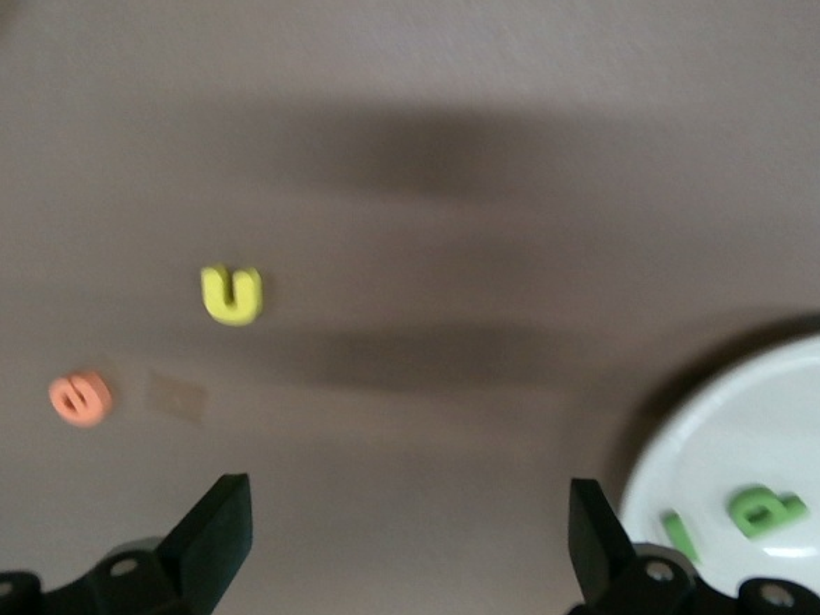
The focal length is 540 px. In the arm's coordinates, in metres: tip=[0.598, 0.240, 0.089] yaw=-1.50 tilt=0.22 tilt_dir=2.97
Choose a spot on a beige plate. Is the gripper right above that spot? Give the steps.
Beige plate: pixel (796, 414)
Where the gripper would land: (436, 353)
Gap right in the picture ~ 0.169 m
Gap up in the picture ~ -0.027 m
Picture right, in the arm's axes = (cos(yaw), sin(yaw)) = (cos(-1.50), sin(-1.50)) = (0.071, -0.997)
Picture up, in the arm's axes = (-sin(yaw), cos(yaw)) = (0.997, 0.071)
Move = gap right * picture right + gap up * picture up = 0.169 * (0.071, -0.997) + (-0.027) * (0.997, 0.071) = (-0.015, -0.170) m
Target = tip + move = (0.598, 0.240) + (-0.015, -0.170) = (0.583, 0.070) m
Distance to move = sqrt((-0.015)**2 + (-0.170)**2) = 0.171 m
Lined up (within 0.02 m)? 0.171 >= 0.02, so no
